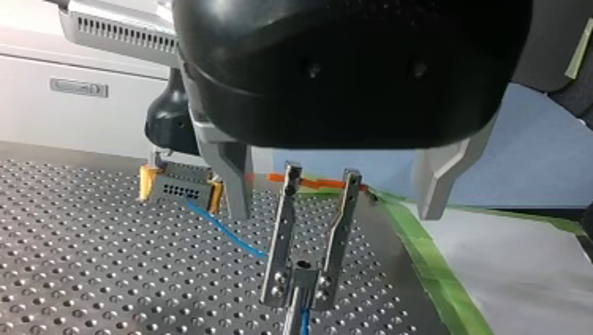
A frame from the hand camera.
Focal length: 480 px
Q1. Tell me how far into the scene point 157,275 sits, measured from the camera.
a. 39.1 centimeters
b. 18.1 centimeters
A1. a

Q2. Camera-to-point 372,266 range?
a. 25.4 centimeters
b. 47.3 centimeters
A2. b

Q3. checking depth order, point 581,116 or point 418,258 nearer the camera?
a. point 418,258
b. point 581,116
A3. a

